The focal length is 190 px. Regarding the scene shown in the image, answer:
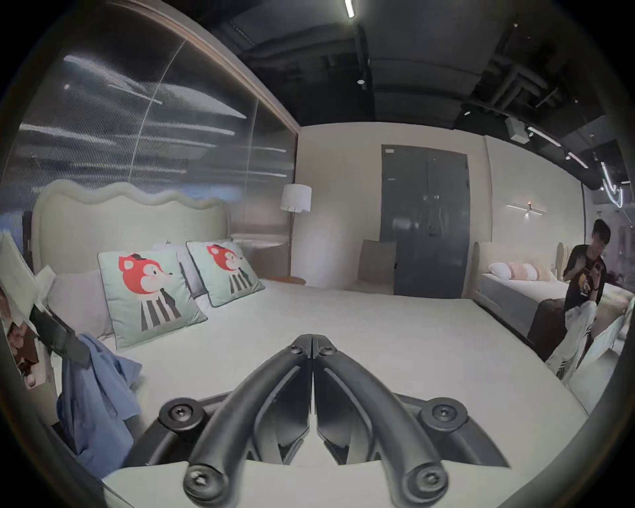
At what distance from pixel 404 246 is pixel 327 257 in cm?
117.2

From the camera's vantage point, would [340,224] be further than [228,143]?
Yes

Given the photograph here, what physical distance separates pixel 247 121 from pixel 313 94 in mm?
1983

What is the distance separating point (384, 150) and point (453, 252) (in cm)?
184.4

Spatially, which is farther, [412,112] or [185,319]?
[412,112]

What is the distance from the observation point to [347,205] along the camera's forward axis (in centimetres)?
271.7

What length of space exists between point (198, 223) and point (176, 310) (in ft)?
2.73

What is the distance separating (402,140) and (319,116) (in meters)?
1.46

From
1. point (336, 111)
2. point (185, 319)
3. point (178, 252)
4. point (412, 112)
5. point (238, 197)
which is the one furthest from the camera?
point (336, 111)

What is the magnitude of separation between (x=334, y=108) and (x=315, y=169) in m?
1.22

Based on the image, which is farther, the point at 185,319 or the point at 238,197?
the point at 238,197

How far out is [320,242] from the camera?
2.87 m

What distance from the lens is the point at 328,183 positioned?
9.069 feet

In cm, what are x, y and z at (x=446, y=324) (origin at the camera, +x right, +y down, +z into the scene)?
(61.2, 33.1, 72.0)

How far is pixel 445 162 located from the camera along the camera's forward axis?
86.69 inches

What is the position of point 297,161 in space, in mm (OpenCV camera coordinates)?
(-341, -1567, 2882)

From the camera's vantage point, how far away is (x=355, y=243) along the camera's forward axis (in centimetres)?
273.2

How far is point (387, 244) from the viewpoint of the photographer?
185.4 centimetres

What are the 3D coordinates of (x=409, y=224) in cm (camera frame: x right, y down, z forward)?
(133.5, -44.9, 249.0)

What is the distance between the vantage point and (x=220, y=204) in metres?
1.42

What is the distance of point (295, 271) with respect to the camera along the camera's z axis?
9.935 feet

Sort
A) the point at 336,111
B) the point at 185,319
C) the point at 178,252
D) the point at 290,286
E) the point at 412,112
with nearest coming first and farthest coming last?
the point at 185,319 → the point at 178,252 → the point at 290,286 → the point at 412,112 → the point at 336,111

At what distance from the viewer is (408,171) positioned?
2.40m
